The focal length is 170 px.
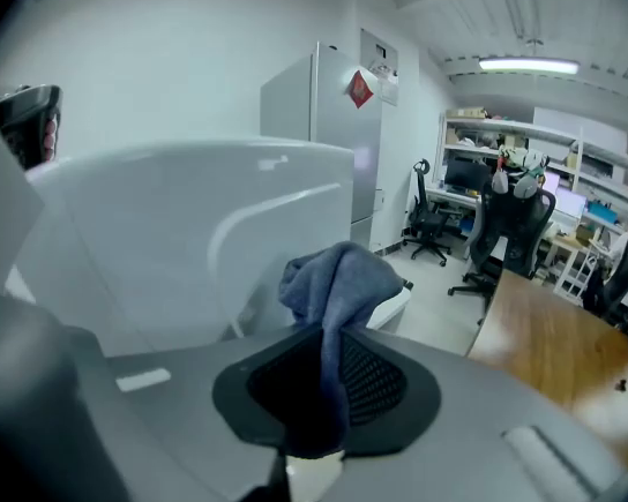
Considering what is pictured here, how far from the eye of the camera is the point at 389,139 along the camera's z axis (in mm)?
1290

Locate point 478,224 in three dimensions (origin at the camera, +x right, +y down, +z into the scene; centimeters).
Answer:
(128.0, -19.2, 100.3)

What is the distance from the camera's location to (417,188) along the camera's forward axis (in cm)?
187.8

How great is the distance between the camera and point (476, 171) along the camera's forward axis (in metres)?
1.552

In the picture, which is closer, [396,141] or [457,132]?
[396,141]

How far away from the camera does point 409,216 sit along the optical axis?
2101 mm

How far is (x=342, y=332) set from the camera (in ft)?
0.328

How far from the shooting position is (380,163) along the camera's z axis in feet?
4.391

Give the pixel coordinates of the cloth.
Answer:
(343, 281)

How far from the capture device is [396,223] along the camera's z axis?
1.840 metres

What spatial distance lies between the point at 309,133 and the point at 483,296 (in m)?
1.955

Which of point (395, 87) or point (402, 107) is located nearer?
point (395, 87)

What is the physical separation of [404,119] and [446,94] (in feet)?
5.849

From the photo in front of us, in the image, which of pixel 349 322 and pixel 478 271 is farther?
pixel 478 271

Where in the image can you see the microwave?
(187, 233)

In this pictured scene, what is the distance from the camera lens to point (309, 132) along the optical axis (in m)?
0.637

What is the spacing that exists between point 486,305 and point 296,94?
2.088 m

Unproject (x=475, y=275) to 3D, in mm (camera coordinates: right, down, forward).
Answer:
(1573, 270, 1295)

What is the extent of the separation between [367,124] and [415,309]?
1.347 meters
